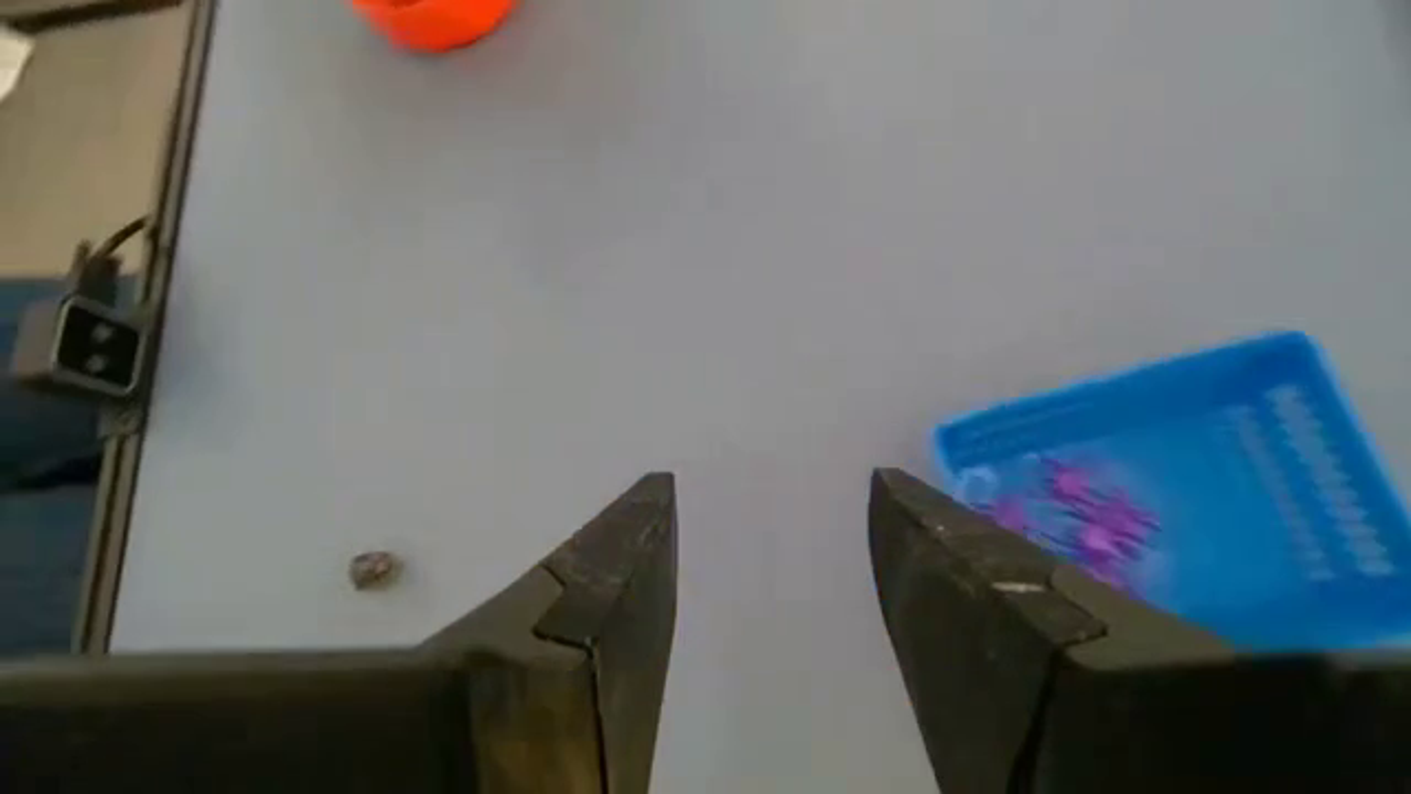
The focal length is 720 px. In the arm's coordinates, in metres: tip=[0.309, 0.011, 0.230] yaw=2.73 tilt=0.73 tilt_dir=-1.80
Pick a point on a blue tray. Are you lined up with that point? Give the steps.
Blue tray: at (1187, 473)
Going straight down, the gripper lands at: (804, 610)
Gap right in the picture ≈ 0.171 m
Gap up in the picture ≈ 0.055 m
Picture right, in the arm's axes = (cos(yaw), sin(yaw)) = (cos(2.73), sin(2.73)) = (-0.916, 0.400)
Picture up, in the arm's axes = (-sin(yaw), cos(yaw)) = (-0.400, -0.916)
Move = gap right × picture right + gap up × picture up = 0.171 × (-0.916, 0.400) + 0.055 × (-0.400, -0.916) = (-0.179, 0.018) m
Target = tip + move = (0.309, 0.011) + (-0.179, 0.018) = (0.130, 0.029) m
Length of the move = √((-0.179)² + 0.018²) = 0.180 m
Lined up (within 0.02 m)? 0.180 ≥ 0.02, so no
